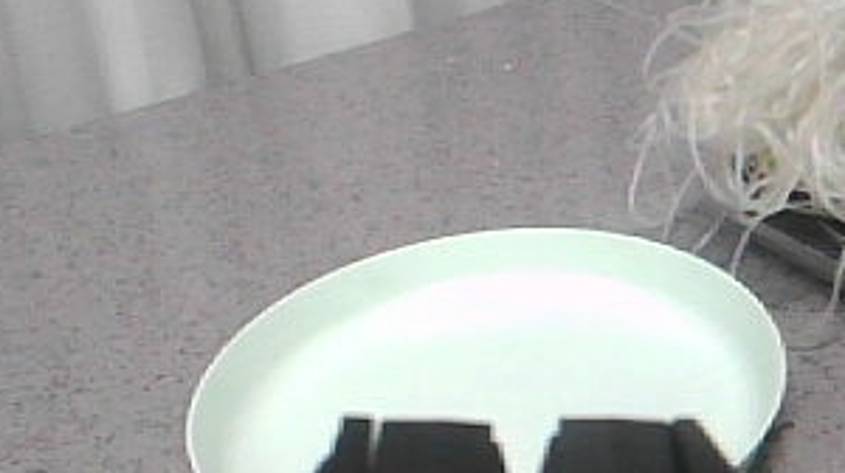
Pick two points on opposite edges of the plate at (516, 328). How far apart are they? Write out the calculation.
True size: about 18.6 cm
Edge pixels: (196, 396), (785, 376)
Size in pixels = sqrt((785 - 196)^2 + (396 - 376)^2) = 589 px
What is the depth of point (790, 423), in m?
0.421
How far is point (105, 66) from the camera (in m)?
0.751
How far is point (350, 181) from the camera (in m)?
0.631
